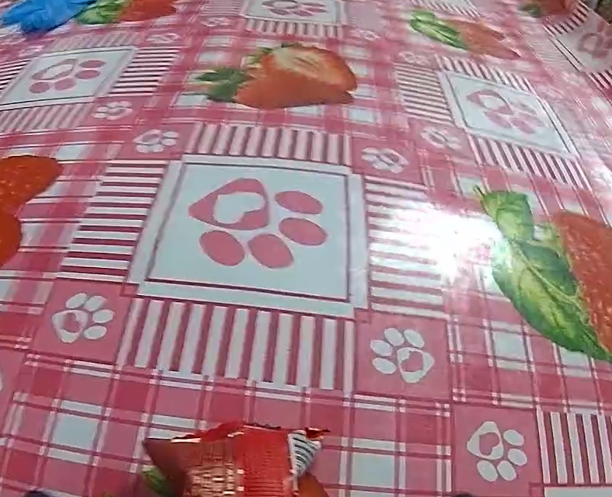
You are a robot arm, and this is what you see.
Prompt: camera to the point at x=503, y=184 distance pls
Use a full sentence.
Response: From where the picture was taken, the point at x=503, y=184 is about 20.2 centimeters away.

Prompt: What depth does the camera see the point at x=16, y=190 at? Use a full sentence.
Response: From the lens, the point at x=16, y=190 is about 17.3 centimeters away.

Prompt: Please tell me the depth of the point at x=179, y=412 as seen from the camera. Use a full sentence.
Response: From the look of it, the point at x=179, y=412 is 11.7 centimeters from the camera.

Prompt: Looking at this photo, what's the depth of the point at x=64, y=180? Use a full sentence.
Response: The range from the camera to the point at x=64, y=180 is 17.7 centimeters.

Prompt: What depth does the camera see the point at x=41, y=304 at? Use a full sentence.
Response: The point at x=41, y=304 appears at a camera distance of 13.6 centimeters.

